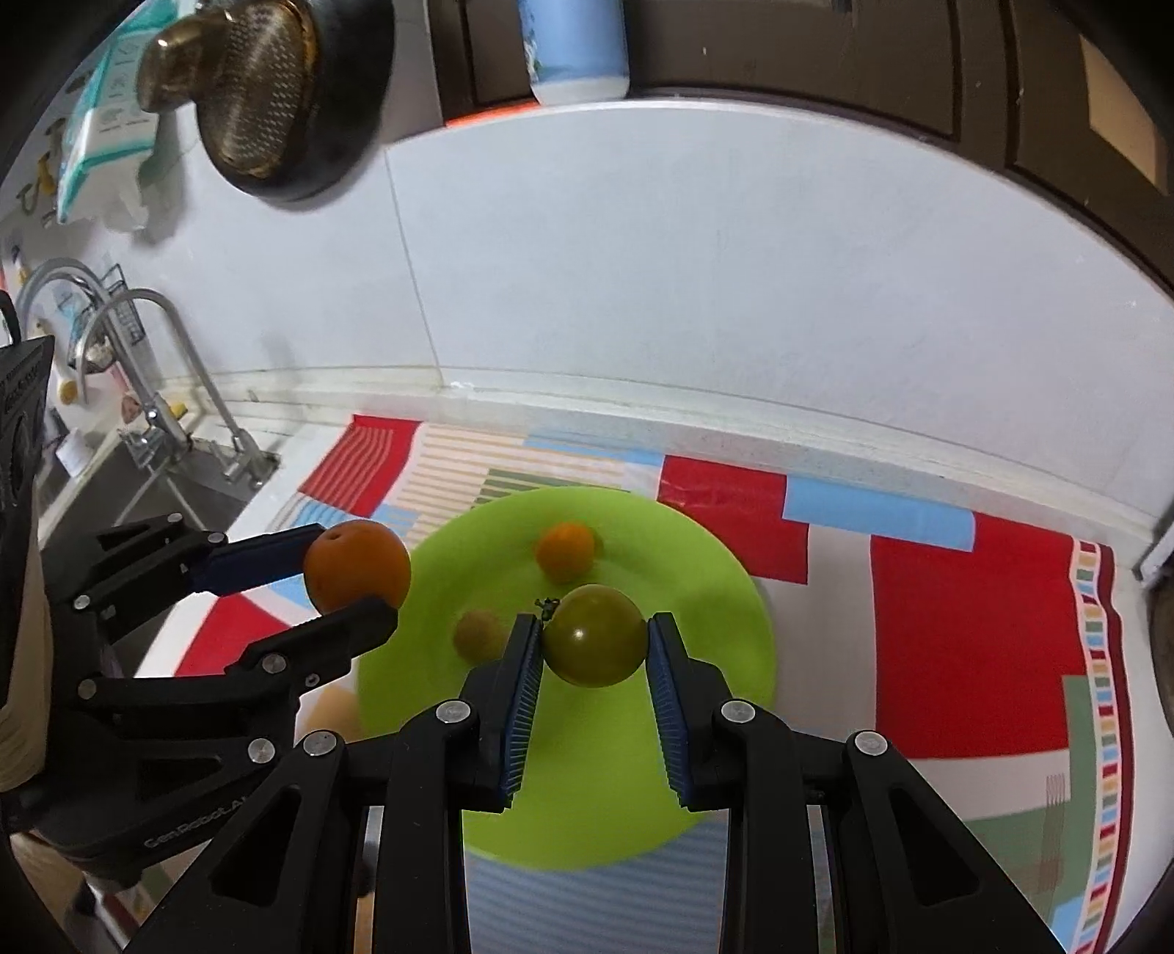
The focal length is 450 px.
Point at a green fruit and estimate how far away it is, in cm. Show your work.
Pixel: (596, 634)
Opposite edges: (568, 682), (624, 595)
Span in the image = √((624 - 568)² + (682 - 595)²) = 103 px
True span ≈ 2.7 cm
Depth = focal length · true span / span in the image = 450 · 2.7 / 103 = 11.8 cm
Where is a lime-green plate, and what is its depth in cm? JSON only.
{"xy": [596, 800], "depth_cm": 17.1}
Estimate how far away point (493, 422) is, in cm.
34.3
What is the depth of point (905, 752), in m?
0.171
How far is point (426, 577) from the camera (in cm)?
25.3
